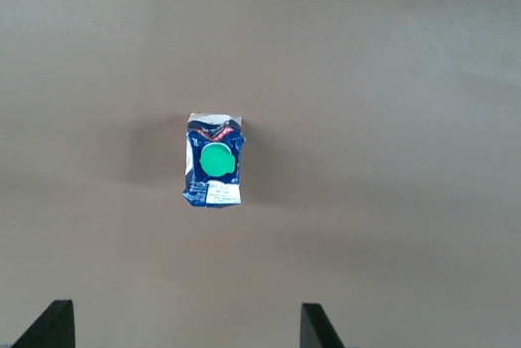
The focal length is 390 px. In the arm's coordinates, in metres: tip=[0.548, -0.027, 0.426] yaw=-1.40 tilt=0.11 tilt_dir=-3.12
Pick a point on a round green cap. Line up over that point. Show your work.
Round green cap: at (217, 161)
Spot straight below the gripper: (207, 178)
Gap right in the image ≈ 0.011 m
Gap up in the image ≈ 0.018 m
Image right, in the arm's axes = (cos(yaw), sin(yaw)) = (cos(-1.40), sin(-1.40)) = (0.170, -0.985)
Image up, in the arm's axes = (-sin(yaw), cos(yaw)) = (0.985, 0.170)
Move = gap right × image right + gap up × image up = 0.011 × (0.170, -0.985) + 0.018 × (0.985, 0.170) = (0.020, -0.008) m
New position = tip + move = (0.548, -0.027) + (0.020, -0.008) = (0.568, -0.035) m
Length of the move = √(0.020² + (-0.008)²) = 0.022 m
Lined up before the move (within 0.02 m)? 0.022 ≥ 0.02, so no
